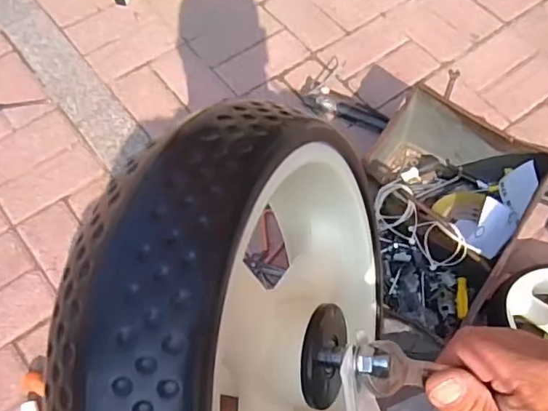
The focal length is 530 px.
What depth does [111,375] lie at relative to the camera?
0.523 feet

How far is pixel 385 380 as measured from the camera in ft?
0.816

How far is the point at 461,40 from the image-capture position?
119.2 cm

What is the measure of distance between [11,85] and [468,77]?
934mm

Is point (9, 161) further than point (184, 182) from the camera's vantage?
Yes

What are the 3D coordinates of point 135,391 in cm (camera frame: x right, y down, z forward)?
(-4.1, 5.6, 15.8)

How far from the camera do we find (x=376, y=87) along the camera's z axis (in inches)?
44.46

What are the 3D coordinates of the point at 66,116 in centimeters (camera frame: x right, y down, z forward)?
(-40.5, -17.0, 111.6)

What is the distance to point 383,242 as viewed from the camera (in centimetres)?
88.5

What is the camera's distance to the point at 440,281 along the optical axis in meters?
0.881

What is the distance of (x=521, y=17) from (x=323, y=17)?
0.440 meters

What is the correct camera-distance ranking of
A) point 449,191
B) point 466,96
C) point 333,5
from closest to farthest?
point 449,191, point 466,96, point 333,5

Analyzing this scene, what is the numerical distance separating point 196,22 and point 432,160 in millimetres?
600

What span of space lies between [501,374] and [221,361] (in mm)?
147

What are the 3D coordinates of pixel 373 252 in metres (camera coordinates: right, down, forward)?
(0.066, 0.031, 0.344)

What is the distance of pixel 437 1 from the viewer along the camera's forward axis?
1.257m

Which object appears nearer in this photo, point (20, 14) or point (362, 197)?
point (362, 197)

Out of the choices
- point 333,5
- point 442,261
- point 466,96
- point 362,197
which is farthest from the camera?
point 333,5

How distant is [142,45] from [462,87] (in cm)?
67.8

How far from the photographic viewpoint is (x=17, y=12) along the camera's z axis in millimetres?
1262

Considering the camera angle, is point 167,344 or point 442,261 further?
point 442,261

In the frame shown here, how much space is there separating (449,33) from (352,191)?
1.024 m

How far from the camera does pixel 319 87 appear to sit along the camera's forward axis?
1.098 metres
